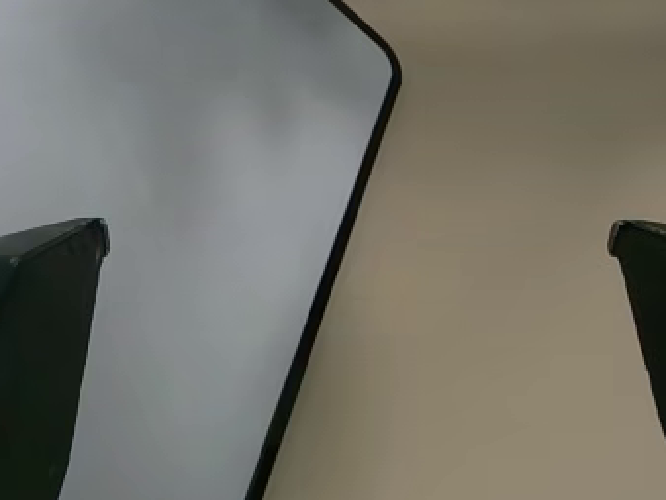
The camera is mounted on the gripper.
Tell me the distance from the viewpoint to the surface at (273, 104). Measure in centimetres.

23.0

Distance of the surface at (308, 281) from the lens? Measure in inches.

8.7

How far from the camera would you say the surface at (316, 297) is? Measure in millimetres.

220

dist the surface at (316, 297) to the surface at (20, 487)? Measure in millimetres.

150

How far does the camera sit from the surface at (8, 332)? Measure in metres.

0.070

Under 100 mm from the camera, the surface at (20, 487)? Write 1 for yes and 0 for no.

1

